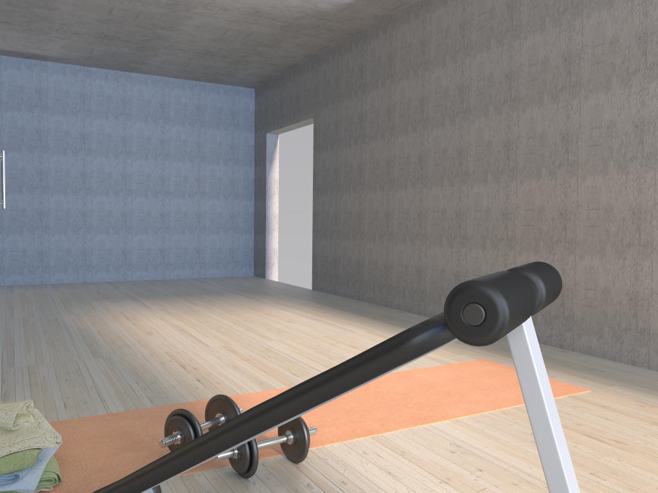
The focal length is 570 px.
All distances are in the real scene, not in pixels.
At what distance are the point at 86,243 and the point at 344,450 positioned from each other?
20.5ft

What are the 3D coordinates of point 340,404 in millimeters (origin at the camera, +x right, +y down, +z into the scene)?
(53, 707, 2542)

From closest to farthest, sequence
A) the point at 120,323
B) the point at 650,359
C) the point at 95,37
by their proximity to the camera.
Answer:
1. the point at 650,359
2. the point at 120,323
3. the point at 95,37

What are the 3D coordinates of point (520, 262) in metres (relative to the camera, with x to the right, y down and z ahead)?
(1.36, 0.11, 4.04)

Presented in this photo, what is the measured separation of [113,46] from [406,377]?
533 centimetres

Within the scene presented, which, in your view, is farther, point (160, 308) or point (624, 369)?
point (160, 308)

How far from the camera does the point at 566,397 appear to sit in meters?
2.70

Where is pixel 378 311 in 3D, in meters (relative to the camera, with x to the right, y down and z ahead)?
(0.46, 0.60, 5.26)

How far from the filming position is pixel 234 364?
3.25m

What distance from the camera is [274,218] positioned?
813cm

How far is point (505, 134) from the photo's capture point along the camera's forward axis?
415cm

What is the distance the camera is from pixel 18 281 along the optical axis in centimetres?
701

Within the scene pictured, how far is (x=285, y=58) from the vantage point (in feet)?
22.4

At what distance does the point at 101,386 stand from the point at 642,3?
11.8ft

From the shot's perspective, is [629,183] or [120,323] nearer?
[629,183]

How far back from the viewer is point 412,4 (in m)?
5.09

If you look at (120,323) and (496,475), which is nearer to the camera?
(496,475)

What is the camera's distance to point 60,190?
23.6 ft

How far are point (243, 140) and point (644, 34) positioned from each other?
5.95 meters

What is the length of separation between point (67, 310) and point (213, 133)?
149 inches

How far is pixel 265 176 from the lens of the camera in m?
8.08

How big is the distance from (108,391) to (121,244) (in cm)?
522

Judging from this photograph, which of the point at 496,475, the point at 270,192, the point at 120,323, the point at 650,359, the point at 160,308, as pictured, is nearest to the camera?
the point at 496,475
